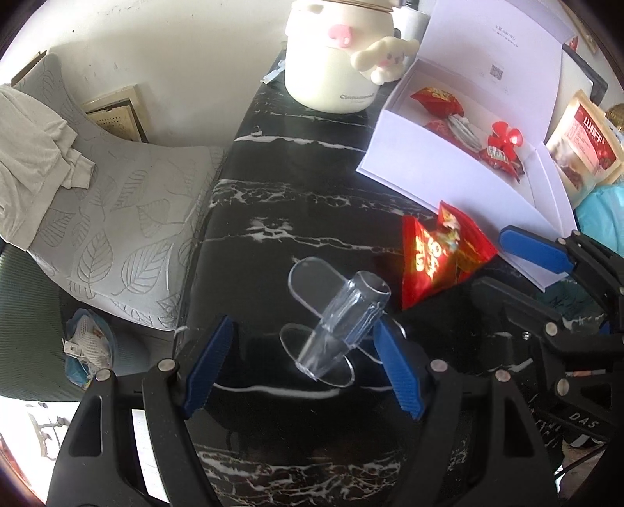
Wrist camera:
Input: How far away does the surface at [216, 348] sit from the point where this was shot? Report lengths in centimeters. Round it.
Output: approximately 9 centimeters
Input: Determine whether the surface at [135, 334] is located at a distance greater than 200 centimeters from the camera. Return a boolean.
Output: false
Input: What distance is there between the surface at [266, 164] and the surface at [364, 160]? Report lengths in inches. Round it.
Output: approximately 3 inches
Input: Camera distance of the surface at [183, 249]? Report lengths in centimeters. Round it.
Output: approximately 45 centimeters
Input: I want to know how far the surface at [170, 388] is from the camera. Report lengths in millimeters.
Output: approximately 61 millimeters
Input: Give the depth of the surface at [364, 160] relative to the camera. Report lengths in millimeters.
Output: approximately 167 millimeters
